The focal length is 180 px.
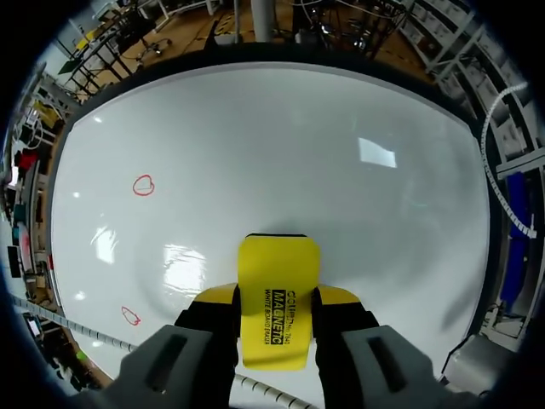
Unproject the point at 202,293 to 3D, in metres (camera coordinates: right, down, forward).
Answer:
(-0.039, 0.045, 0.081)

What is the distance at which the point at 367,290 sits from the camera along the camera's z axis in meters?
0.134

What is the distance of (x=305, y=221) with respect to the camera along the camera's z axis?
0.142 m

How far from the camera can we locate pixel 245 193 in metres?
0.145

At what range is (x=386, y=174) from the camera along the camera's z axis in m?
0.145

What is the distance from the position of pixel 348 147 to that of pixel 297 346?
6.40 inches

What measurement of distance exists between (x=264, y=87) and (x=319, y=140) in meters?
0.084

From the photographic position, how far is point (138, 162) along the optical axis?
15.1 centimetres

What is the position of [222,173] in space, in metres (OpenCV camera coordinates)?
(-0.046, -0.030, 0.147)

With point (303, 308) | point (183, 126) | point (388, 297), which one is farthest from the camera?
point (183, 126)

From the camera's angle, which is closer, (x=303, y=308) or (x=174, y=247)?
(x=303, y=308)

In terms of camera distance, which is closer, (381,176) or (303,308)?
(303,308)

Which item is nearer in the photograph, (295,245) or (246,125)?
(295,245)

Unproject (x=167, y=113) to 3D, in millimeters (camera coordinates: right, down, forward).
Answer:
(-126, -109, 157)

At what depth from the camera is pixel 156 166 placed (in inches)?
5.90

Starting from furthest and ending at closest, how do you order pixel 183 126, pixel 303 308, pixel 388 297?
pixel 183 126, pixel 388 297, pixel 303 308

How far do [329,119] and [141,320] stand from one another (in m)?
0.298

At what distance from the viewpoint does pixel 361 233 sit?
0.458 feet

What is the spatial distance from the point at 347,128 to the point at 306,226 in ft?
0.332

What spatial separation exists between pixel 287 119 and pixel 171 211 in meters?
0.136

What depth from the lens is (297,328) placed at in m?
0.089

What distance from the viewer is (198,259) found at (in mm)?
139

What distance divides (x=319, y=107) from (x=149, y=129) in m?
0.190
